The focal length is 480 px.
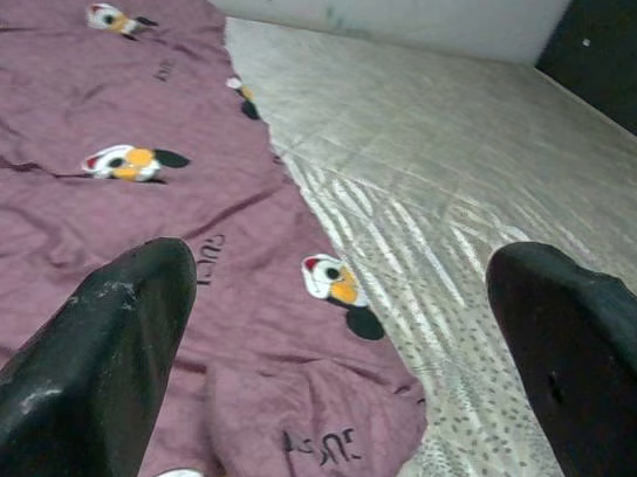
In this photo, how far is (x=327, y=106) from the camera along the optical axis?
0.99 meters

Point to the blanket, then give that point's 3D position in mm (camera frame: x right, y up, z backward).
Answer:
(76, 188), at (-295, 61, -577)

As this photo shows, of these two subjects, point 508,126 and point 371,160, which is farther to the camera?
point 508,126

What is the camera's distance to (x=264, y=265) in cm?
55.7

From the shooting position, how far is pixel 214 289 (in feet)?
1.66

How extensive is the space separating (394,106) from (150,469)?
93.1 cm

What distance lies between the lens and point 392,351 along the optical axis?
522mm

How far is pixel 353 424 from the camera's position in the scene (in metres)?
0.40

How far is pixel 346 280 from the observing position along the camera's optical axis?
1.932 ft

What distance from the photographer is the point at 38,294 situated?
44.6cm

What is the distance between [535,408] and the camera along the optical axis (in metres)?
0.09

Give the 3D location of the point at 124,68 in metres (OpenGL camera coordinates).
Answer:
(-0.337, 0.296, -0.820)

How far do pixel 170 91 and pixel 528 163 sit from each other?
770 mm

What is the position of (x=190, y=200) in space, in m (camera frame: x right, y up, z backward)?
(-0.163, 0.048, -0.606)

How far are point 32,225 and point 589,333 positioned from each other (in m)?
0.56

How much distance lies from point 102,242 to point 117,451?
49.0cm

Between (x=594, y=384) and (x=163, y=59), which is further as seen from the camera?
(x=163, y=59)

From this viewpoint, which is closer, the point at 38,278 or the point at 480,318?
the point at 38,278
